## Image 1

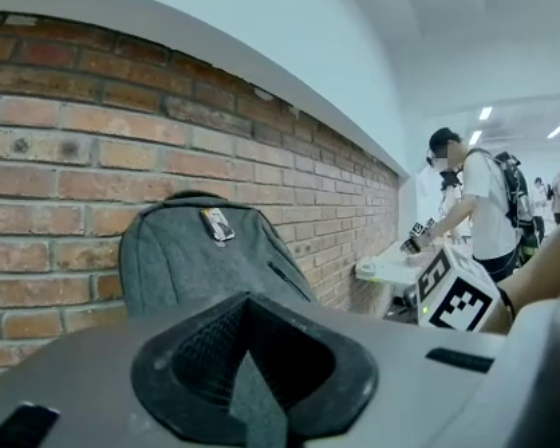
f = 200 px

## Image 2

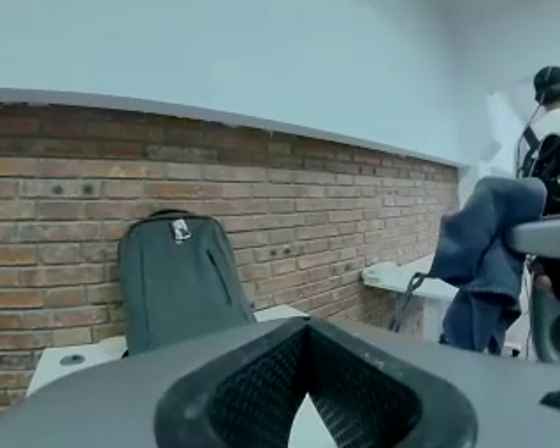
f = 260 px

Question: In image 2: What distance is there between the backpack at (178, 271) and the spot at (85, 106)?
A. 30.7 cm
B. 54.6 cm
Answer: B.

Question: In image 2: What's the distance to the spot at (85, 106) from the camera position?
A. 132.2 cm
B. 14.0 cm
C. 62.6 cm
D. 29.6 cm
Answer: C.

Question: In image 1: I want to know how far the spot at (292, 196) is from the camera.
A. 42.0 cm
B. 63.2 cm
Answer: B.

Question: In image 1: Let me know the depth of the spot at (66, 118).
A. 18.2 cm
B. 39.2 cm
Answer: A.

